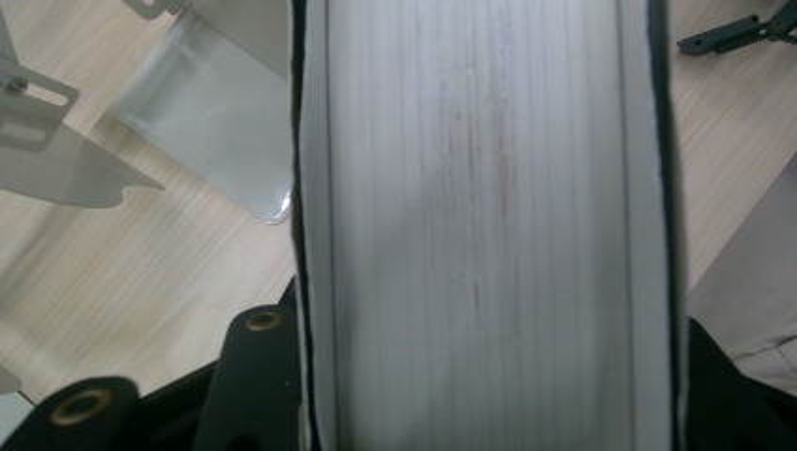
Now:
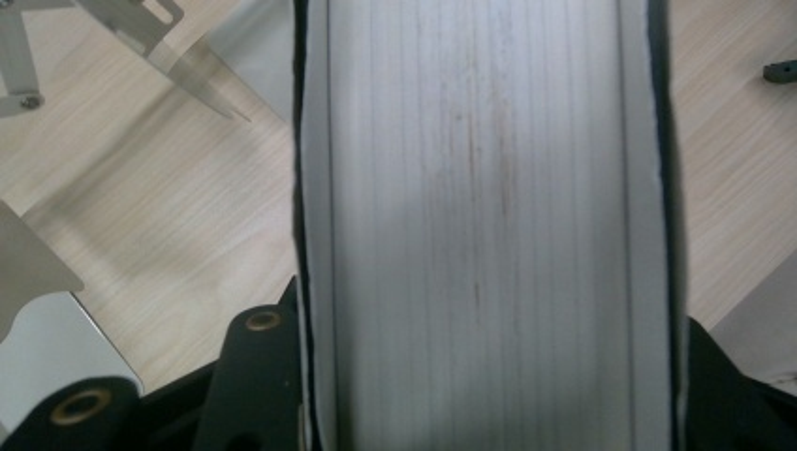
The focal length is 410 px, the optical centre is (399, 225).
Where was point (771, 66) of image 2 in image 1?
[683, 42]
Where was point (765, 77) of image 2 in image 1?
[682, 52]
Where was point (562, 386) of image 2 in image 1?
moved
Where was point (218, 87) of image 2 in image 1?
[132, 157]
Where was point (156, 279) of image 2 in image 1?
[102, 360]
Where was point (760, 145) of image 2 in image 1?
[690, 120]
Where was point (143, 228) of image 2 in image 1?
[81, 311]
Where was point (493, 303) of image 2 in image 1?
moved
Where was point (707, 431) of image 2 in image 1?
on the gripper
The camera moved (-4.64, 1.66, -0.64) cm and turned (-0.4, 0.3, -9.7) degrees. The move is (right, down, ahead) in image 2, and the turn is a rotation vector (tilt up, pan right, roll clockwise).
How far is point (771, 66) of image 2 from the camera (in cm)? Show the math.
Same point in image 1: (683, 42)
Lens distortion: small
Without the rotation = (683, 42) rotated by (0.4, -0.3, 9.7) degrees = (708, 90)
Disparity in x = 708 − 771 = -63 px
Pixels from centre = 708 − 399 = 309 px
Depth = (focal length × move right − pixels from centre × move ahead) ÷ disparity = (410 × (-4.64) − 309 × (-0.64)) ÷ (-63) = (-1902.4 − (-197.76)) ÷ (-63) = -1704.64 ÷ (-63) = 27.1 cm
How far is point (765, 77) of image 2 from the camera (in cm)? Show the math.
Same point in image 1: (682, 52)
Lens distortion: small
Without the rotation = (682, 52) rotated by (0.4, -0.3, 9.7) degrees = (705, 99)
Disparity in x = 705 − 765 = -60 px
Pixels from centre = 705 − 399 = 306 px
Depth = (focal length × move right − pixels from centre × move ahead) ÷ disparity = (410 × (-4.64) − 306 × (-0.64)) ÷ (-60) = (-1902.4 − (-195.84)) ÷ (-60) = -1706.56 ÷ (-60) = 28.4 cm
